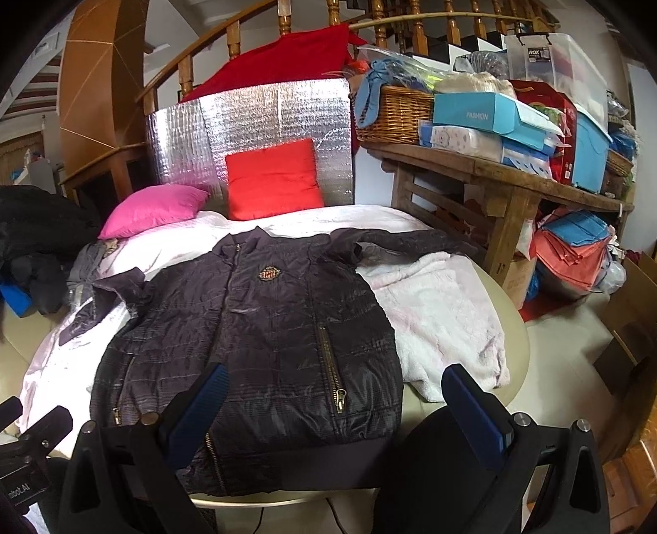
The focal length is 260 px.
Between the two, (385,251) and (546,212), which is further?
(546,212)

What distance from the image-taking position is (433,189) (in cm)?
116.2

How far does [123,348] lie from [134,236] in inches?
21.72

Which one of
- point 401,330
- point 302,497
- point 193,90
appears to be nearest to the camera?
point 302,497

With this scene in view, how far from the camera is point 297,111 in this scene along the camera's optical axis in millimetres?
1017

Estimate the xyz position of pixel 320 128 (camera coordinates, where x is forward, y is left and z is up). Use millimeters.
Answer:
(1075, 41, 654)

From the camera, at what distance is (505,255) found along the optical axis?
66.0 cm

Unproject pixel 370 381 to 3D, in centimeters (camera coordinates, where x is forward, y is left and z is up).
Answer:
(29.1, -5.2, -14.2)

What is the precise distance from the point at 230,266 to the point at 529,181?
2.675 ft

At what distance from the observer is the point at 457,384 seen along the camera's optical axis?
8.6 centimetres

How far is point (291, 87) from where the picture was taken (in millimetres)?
946

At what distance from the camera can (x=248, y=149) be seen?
3.517 feet

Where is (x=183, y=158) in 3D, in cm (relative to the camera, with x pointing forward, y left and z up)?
(100.7, 70.0, 53.9)

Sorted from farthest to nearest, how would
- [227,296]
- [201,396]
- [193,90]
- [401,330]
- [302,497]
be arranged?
1. [193,90]
2. [227,296]
3. [401,330]
4. [302,497]
5. [201,396]

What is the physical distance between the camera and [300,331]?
1.225 feet

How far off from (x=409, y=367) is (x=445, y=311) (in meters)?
0.158

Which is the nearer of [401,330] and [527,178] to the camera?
[401,330]

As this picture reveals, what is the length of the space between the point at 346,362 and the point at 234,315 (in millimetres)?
220

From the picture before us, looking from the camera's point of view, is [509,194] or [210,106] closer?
[509,194]

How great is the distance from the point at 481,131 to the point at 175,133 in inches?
48.28

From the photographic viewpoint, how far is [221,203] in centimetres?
116.7

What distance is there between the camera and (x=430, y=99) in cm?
66.5

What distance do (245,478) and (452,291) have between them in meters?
0.480
